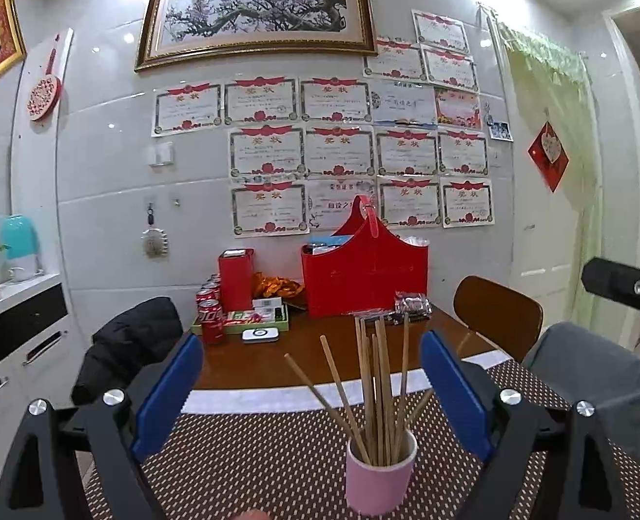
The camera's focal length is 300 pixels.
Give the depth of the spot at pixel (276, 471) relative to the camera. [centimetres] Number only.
35.9
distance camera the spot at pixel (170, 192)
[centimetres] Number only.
100.0
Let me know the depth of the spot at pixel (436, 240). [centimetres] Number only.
117.3
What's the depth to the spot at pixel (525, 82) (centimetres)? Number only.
108.9
